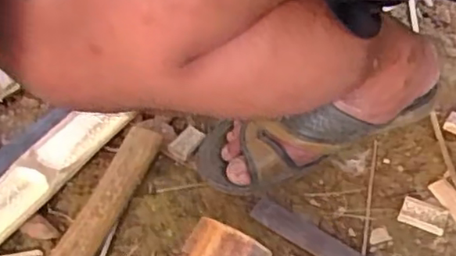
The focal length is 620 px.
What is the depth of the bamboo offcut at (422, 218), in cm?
60.5
